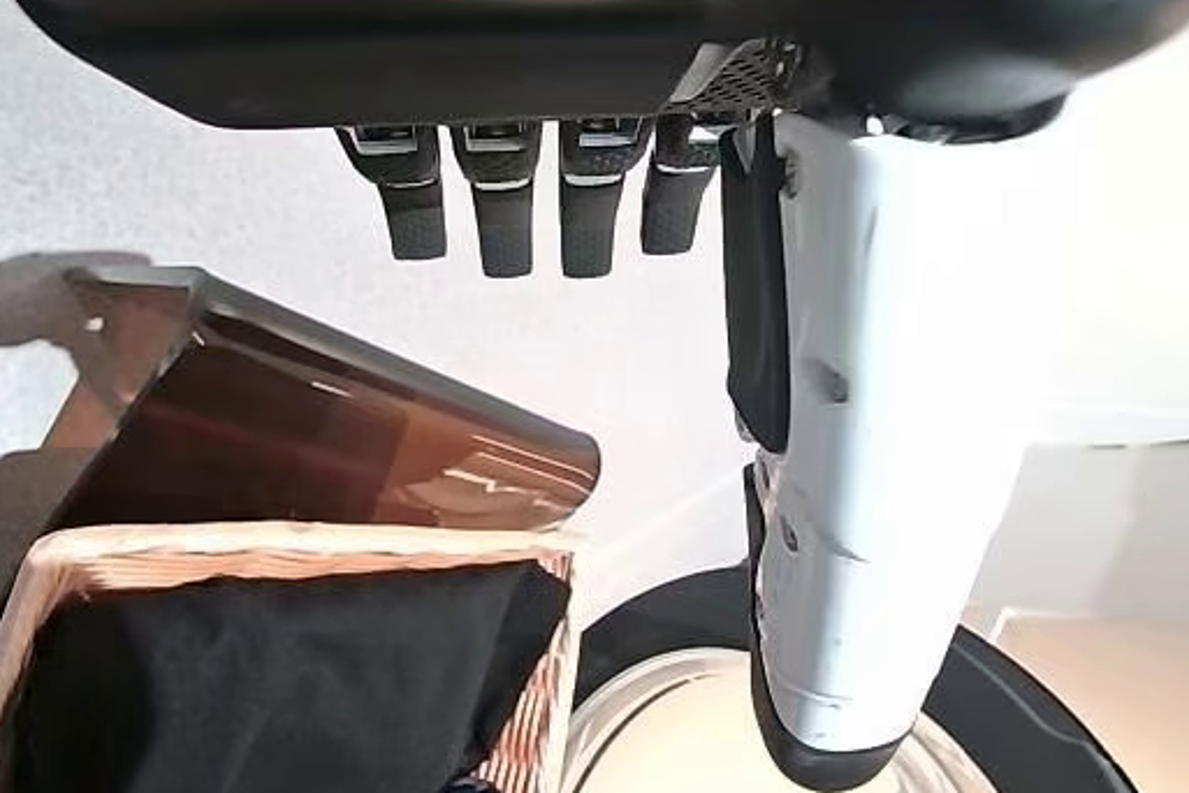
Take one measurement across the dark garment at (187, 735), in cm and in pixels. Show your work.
Actual size ~ 20.6 cm
Endpoints: (2, 747), (506, 716)
Size in pixels = sqrt((506 - 2)**2 + (747 - 716)**2) = 505 px
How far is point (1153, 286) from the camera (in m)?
1.128
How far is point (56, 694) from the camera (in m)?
0.222
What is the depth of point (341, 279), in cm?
72.2
